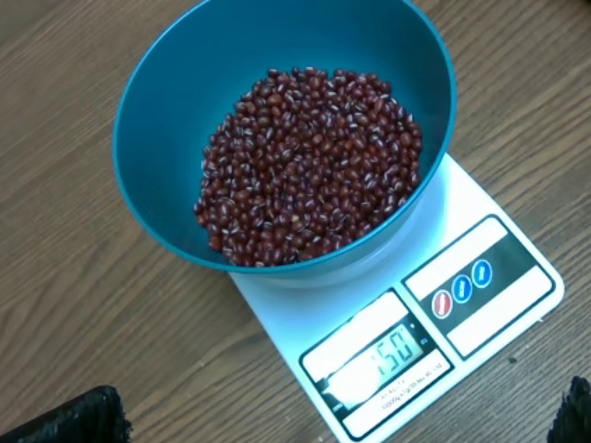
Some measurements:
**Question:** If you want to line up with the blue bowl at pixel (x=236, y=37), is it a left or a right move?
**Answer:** Left

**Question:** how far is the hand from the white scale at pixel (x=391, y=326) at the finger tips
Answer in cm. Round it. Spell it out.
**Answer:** Sixteen centimetres

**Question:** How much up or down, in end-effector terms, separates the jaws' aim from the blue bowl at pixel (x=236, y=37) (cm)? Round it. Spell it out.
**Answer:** Up by seven centimetres

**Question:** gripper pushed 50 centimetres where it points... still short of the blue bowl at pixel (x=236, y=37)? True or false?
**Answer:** False

